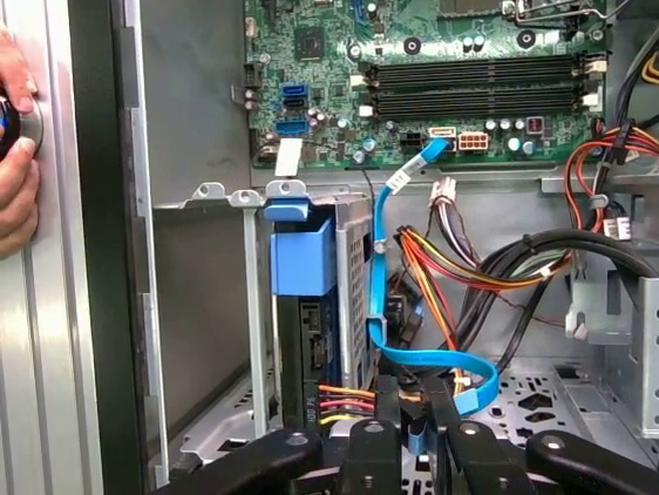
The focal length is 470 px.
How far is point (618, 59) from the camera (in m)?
0.30
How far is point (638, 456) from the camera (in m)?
0.23
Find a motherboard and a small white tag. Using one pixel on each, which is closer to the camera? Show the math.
Motherboard: at (392, 40), depth ≈ 31.7 cm
Small white tag: at (290, 148), depth ≈ 27.6 cm
Depths: 27.6 < 31.7
Answer: small white tag
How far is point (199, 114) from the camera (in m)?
0.28
